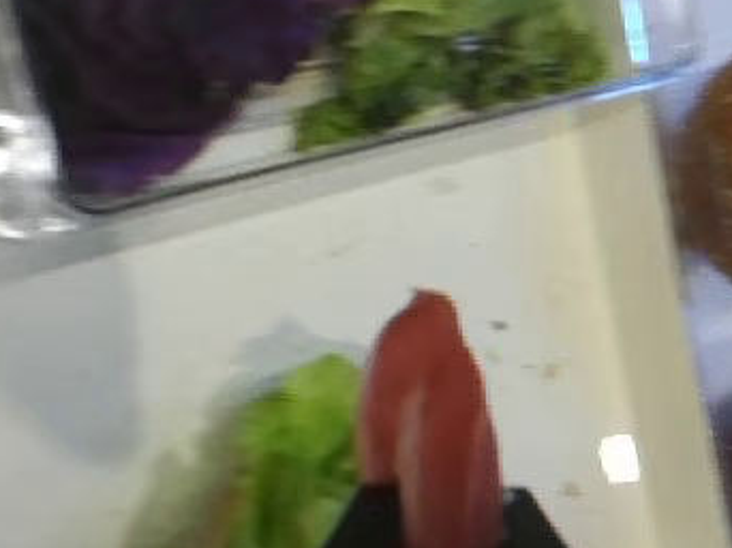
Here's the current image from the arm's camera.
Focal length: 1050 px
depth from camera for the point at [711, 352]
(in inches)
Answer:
~14.4 inches
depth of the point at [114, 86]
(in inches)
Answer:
~9.4 inches
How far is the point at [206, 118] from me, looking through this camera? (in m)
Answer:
~0.251 meters
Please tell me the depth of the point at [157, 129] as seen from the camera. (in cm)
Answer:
~25.2 centimeters
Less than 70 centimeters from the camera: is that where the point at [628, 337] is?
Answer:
Yes
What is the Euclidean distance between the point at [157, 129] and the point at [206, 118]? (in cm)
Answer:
~1.2 centimeters
